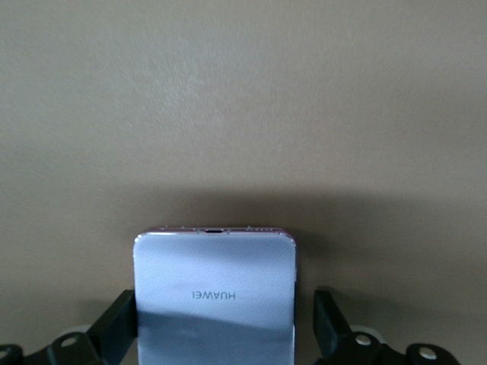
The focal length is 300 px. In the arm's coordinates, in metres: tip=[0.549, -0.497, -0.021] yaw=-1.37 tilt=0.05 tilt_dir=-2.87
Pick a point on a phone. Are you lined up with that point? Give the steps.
Phone: at (214, 296)
Where the gripper would land: (227, 297)
Offset right in the picture: about -0.004 m
Offset up in the picture: about 0.016 m
Picture right, in the arm's axes = (cos(yaw), sin(yaw)) = (cos(-1.37), sin(-1.37)) = (0.199, -0.980)
Picture up, in the arm's axes = (-sin(yaw), cos(yaw)) = (0.980, 0.199)
Move = offset right * picture right + offset up * picture up = -0.004 * (0.199, -0.980) + 0.016 * (0.980, 0.199) = (0.015, 0.007) m
Goal = tip + move = (0.549, -0.497) + (0.015, 0.007) = (0.564, -0.490) m
Length of the move = sqrt(0.015^2 + 0.007^2) = 0.017 m
Lined up (within 0.02 m)? 0.017 < 0.02, so yes
